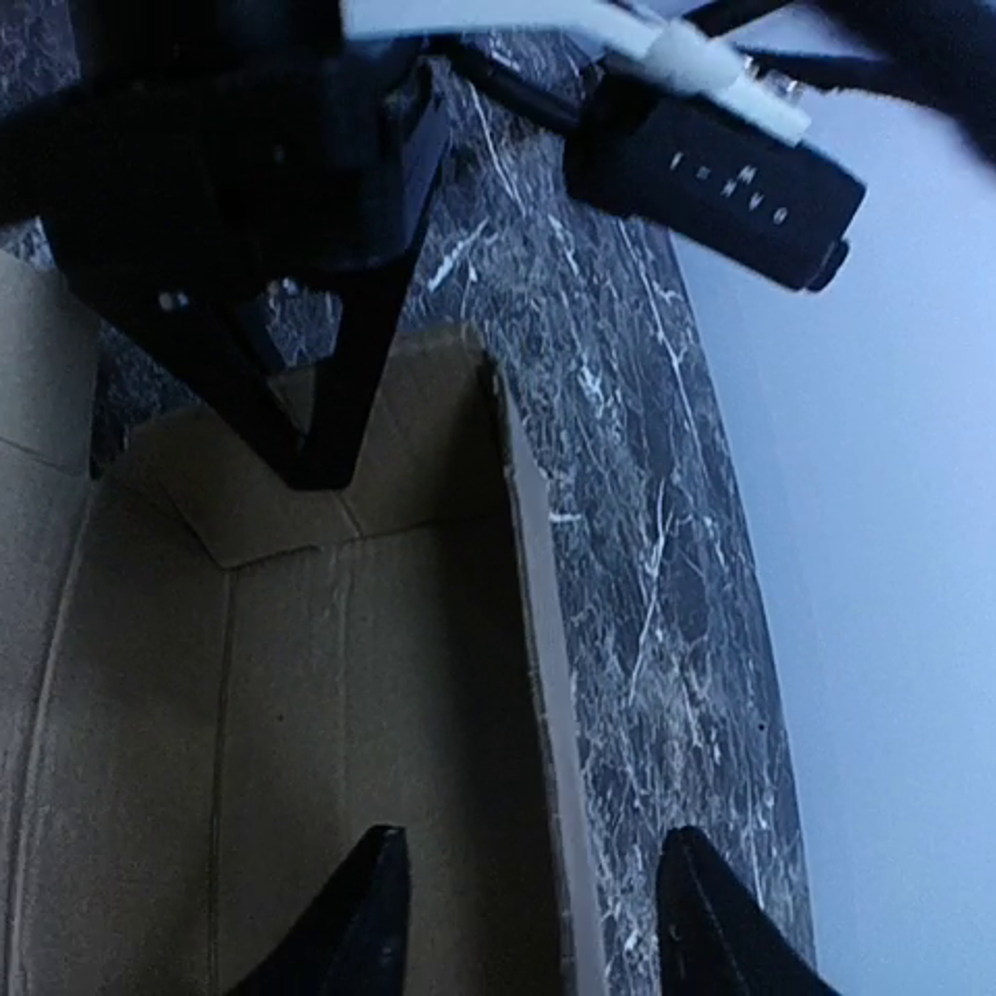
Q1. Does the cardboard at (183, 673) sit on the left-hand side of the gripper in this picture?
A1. Yep.

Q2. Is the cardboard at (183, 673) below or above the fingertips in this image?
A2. Above.

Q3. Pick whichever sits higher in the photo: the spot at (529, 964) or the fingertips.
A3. The fingertips.

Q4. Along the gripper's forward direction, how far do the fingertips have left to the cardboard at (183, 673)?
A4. Approx. 6.1 cm.

